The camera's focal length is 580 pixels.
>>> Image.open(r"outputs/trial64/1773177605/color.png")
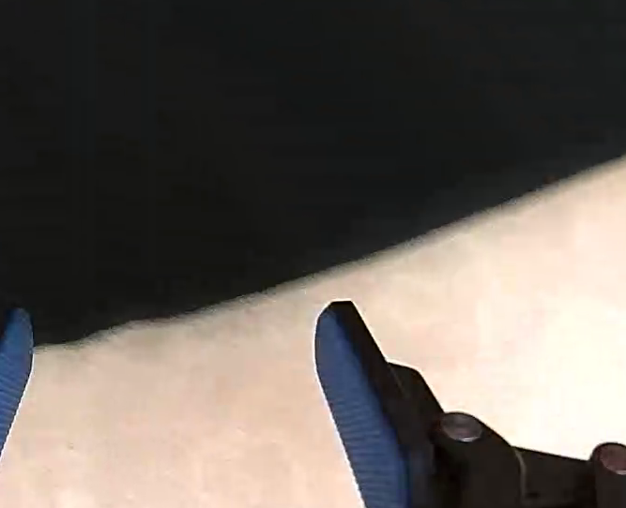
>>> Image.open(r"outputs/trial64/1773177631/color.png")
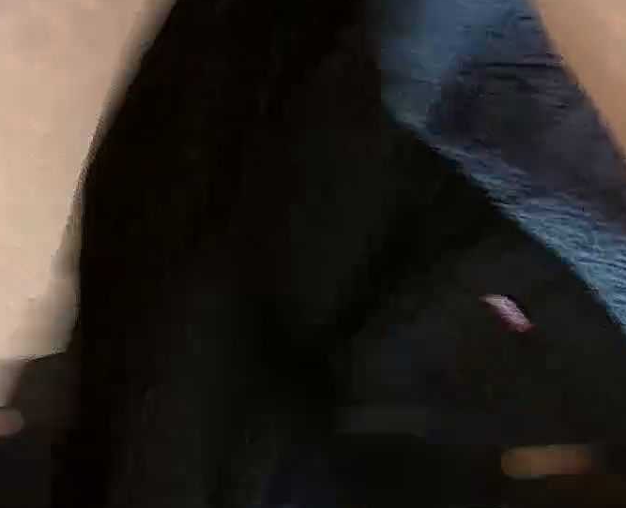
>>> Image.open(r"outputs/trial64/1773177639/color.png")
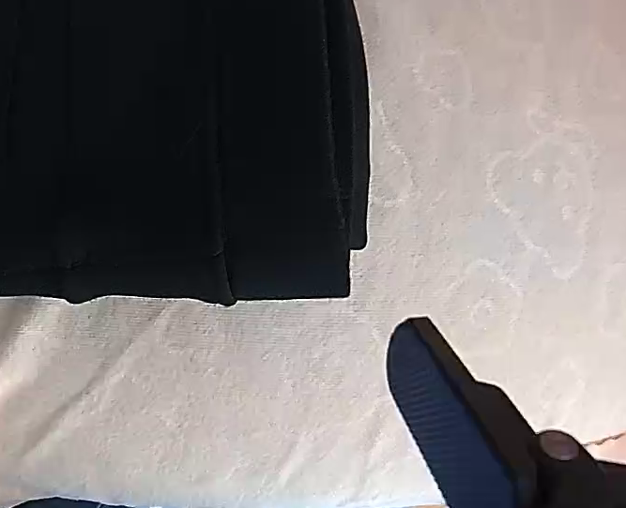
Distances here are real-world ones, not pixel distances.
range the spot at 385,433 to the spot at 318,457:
1.4 inches
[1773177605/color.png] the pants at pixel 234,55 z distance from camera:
6.3 inches
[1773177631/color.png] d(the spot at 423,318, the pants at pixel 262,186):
1.9 inches
